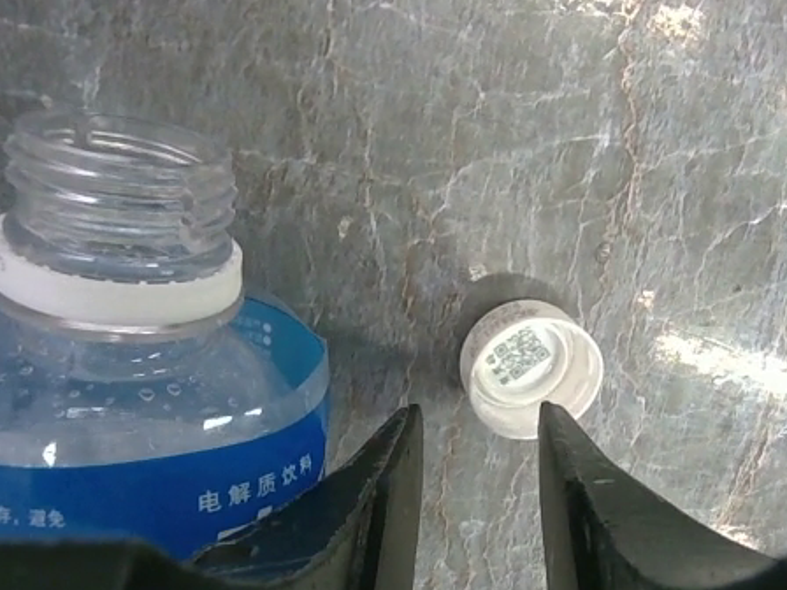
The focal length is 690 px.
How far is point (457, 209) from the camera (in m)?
0.143
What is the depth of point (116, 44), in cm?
11.3
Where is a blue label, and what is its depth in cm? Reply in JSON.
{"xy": [187, 501], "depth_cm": 8.4}
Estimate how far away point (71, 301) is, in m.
0.082
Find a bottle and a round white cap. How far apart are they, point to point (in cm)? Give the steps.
Bottle: at (104, 404), depth ≈ 8.4 cm
Round white cap: at (526, 355), depth ≈ 16.2 cm
Offset in the image plane ≈ 5.6 cm
Depth offset = 16.2 - 8.4 = 7.8 cm
Distance = sqrt(offset in the image plane^2 + depth offset^2) = sqrt(5.6^2 + 7.8^2) = 9.6 cm
